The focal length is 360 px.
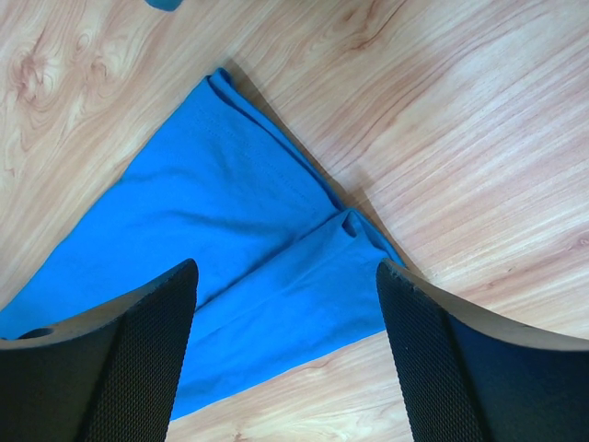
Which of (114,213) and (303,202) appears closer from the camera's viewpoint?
(303,202)

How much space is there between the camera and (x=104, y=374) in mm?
74

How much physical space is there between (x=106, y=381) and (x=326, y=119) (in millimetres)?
169

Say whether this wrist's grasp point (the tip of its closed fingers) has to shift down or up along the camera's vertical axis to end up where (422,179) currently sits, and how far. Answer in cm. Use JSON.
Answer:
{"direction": "up", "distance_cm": 4.3}

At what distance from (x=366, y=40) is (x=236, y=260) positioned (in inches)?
6.48

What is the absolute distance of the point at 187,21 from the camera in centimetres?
19.9

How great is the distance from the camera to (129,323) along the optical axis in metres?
0.085

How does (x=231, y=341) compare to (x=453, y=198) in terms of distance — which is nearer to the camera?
(x=453, y=198)

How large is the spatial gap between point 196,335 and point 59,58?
0.230 meters

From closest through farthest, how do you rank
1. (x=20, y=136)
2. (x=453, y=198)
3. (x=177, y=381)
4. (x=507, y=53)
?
(x=177, y=381)
(x=507, y=53)
(x=453, y=198)
(x=20, y=136)

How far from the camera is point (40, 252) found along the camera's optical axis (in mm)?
324

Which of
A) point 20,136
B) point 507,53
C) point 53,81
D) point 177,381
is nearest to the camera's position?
point 177,381

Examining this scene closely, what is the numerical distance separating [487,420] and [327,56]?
6.85 inches

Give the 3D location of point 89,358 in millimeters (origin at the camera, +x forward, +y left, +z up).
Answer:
(68, 39, -27)

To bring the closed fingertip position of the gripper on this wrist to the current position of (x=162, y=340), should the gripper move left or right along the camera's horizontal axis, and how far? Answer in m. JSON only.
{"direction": "left", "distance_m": 0.037}

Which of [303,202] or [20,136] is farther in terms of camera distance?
[20,136]

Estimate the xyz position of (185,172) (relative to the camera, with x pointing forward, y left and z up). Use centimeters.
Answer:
(23.4, 6.9, 3.1)

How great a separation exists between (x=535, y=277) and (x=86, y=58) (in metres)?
0.311

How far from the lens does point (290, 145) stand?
21.1 centimetres

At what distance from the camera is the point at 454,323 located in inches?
3.21

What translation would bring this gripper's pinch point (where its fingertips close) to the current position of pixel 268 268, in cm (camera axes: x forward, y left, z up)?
(9.3, 1.4, -1.3)

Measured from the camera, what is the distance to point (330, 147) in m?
0.210

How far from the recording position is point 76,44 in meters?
0.222

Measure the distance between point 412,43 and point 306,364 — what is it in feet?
0.810

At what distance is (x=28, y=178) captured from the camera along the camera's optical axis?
0.285 meters

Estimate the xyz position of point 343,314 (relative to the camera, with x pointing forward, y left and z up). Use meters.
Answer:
(0.256, -0.038, -0.068)

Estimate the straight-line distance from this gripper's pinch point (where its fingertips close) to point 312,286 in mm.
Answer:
110
